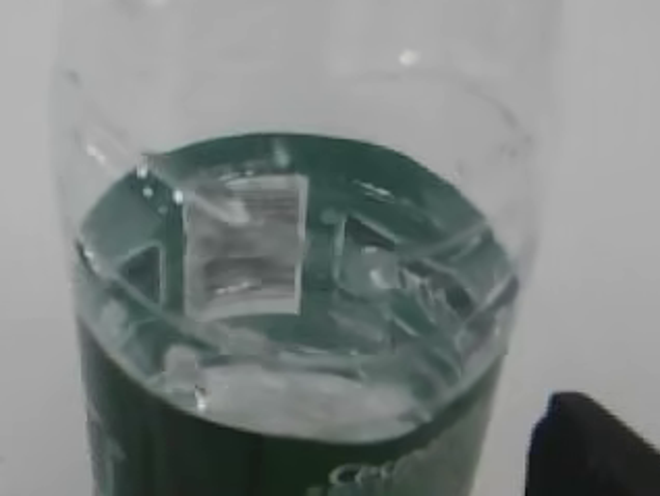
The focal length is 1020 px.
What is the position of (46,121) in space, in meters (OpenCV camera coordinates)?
(-0.083, -0.037, 0.293)

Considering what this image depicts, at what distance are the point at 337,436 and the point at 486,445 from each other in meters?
0.102

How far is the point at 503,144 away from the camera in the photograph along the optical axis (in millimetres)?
300

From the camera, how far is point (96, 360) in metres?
0.134

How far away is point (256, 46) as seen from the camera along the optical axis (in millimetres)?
330

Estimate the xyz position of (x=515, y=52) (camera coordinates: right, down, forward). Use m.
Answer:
(0.061, -0.064, 0.339)

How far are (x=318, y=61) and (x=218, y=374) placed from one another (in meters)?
0.213

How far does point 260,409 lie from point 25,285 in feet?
0.445

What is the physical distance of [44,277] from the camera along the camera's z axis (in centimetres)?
24.6

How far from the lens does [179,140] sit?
0.288 metres

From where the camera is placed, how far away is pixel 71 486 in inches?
8.00

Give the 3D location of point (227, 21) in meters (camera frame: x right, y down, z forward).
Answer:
(-0.035, -0.077, 0.341)

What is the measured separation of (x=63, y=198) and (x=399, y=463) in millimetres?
165

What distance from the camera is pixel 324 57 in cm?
32.9

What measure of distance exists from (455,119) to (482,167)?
2.3cm

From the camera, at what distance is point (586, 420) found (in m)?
0.114

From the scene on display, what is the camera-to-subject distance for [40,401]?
21.8cm
